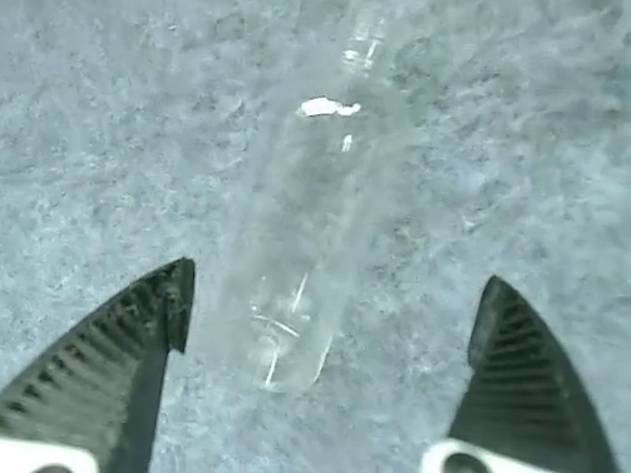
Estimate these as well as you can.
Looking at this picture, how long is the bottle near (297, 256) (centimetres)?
14.0
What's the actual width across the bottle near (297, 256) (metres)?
0.045
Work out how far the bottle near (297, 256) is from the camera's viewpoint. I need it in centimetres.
20.9
